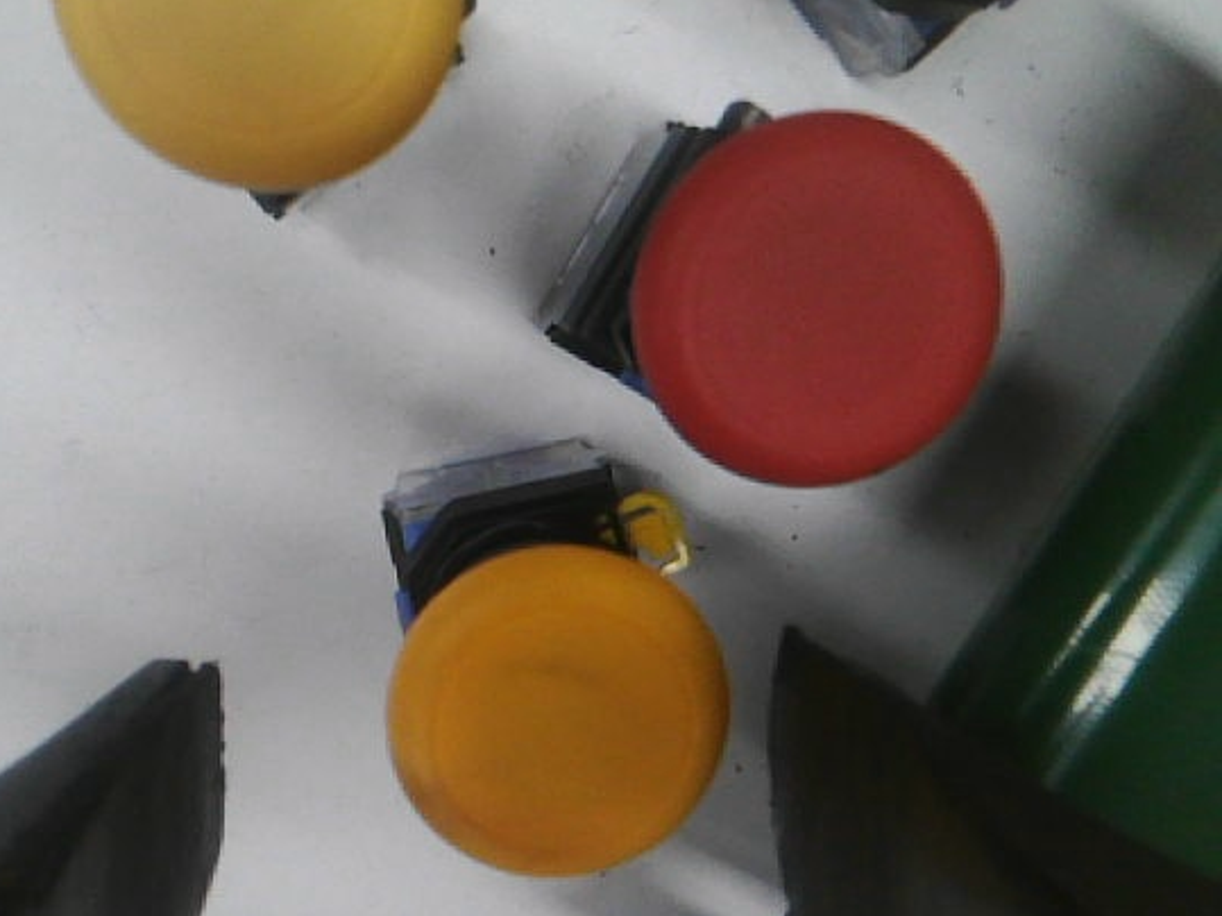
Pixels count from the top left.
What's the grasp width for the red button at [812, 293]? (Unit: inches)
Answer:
Looks like 1.5 inches.
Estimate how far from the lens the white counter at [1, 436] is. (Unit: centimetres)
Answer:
18.3 centimetres.
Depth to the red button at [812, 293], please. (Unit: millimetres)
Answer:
The camera is 113 millimetres from the red button at [812, 293].
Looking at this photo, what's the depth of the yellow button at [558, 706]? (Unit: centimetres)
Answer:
Estimated at 12.1 centimetres.
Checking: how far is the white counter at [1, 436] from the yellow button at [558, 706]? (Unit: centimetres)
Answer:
About 11.3 centimetres apart.
